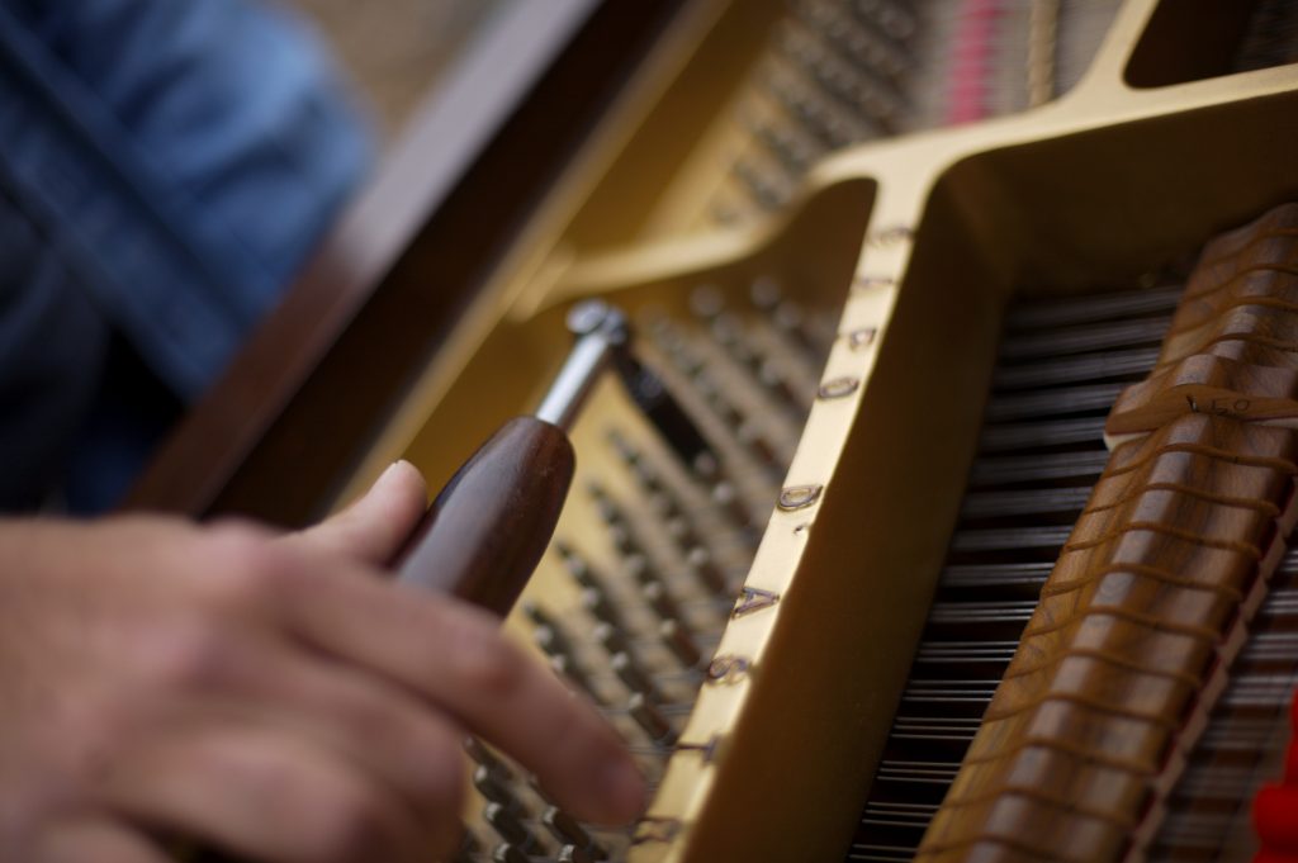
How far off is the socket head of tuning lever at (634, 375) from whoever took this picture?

The socket head of tuning lever at (634, 375) sits about 66.8cm away.

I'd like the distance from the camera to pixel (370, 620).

44.3cm, roughly.

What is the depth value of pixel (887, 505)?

It's 58.0cm away.

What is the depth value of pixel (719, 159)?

That's 83.0cm.

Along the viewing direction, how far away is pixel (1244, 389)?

Approximately 53.7cm.

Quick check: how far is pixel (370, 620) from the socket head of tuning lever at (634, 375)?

Straight line: 24.0cm.

